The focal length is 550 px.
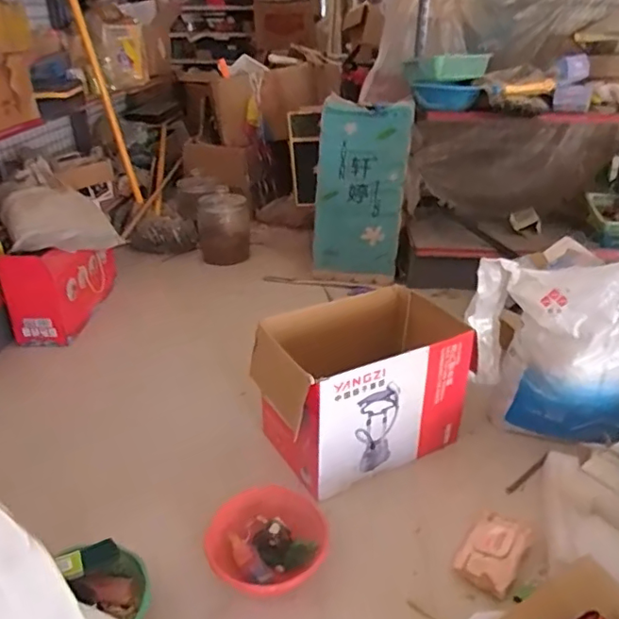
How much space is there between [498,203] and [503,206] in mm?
48

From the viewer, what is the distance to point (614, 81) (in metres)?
2.112

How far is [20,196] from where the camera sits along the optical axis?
6.339ft

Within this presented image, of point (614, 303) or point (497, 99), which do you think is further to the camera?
point (497, 99)

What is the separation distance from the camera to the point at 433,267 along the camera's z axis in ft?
7.174

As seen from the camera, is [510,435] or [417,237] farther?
[417,237]

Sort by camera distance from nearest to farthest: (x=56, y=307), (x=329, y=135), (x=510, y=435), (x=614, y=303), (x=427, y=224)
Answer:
1. (x=614, y=303)
2. (x=510, y=435)
3. (x=56, y=307)
4. (x=329, y=135)
5. (x=427, y=224)

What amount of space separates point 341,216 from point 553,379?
44.82 inches

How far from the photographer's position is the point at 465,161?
2469 millimetres

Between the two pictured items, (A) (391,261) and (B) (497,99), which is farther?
(A) (391,261)

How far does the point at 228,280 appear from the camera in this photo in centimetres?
244.4

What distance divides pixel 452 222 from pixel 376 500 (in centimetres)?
148.1

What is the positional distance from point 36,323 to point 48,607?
1.843 m

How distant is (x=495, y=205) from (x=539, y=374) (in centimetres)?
158.9

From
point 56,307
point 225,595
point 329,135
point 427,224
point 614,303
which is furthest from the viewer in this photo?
point 427,224

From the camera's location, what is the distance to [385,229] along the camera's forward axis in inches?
85.93

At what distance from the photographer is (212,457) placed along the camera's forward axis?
1.586m

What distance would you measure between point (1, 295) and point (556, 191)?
2.410m

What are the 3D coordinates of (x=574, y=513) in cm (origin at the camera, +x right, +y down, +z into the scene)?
(50.9, 39.3, 105.3)

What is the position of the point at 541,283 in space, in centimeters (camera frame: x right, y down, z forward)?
(52.2, -5.9, 123.5)

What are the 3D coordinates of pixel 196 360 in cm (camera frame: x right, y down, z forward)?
(-37.6, 17.1, 182.5)

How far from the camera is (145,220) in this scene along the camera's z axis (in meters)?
2.638

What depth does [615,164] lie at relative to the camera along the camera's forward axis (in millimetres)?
2498
